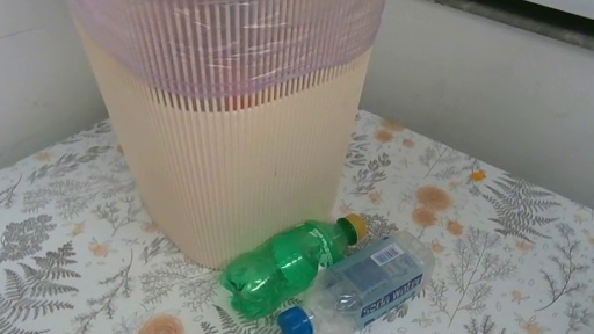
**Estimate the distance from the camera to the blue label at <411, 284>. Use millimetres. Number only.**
439

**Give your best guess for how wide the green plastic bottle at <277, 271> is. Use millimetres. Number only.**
58

